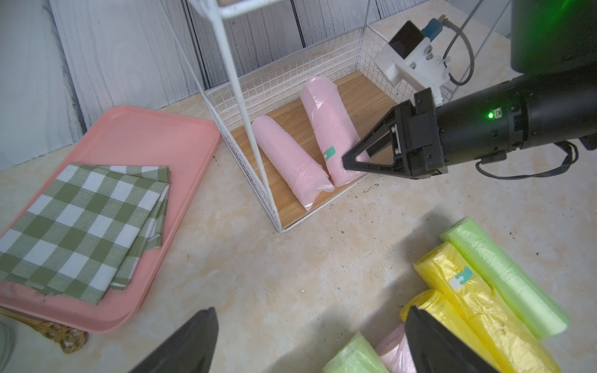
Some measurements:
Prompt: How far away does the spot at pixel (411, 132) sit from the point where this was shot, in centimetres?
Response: ~18.0 centimetres

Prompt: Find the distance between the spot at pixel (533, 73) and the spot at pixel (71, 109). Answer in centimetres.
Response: ~57.1 centimetres

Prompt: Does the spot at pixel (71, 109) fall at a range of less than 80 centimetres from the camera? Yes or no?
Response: yes

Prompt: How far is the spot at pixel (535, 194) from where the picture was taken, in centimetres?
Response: ~31.7 centimetres

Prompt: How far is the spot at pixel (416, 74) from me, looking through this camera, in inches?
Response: ~7.9 inches

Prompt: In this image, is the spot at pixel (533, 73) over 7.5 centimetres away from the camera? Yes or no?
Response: yes

